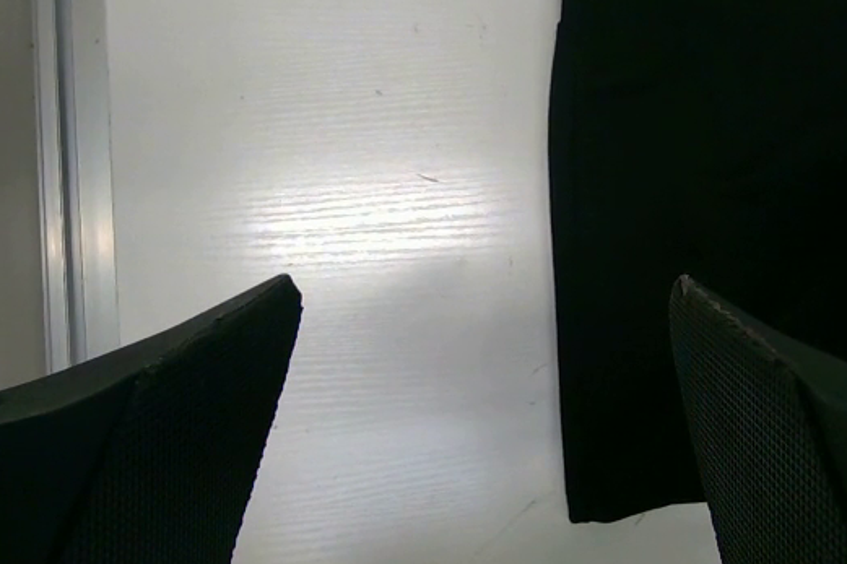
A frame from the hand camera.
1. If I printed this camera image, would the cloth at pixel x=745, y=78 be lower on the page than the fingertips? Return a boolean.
False
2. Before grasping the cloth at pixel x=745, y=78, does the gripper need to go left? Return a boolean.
False
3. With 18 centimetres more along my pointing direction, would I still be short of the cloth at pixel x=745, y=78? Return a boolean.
True
